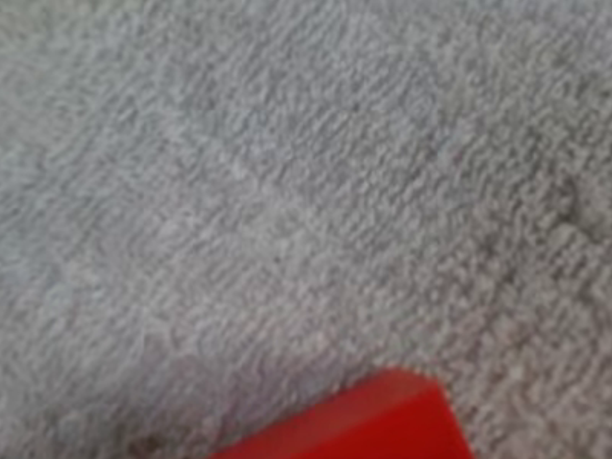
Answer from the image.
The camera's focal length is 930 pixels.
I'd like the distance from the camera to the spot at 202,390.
0.161 m

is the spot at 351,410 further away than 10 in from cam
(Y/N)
N

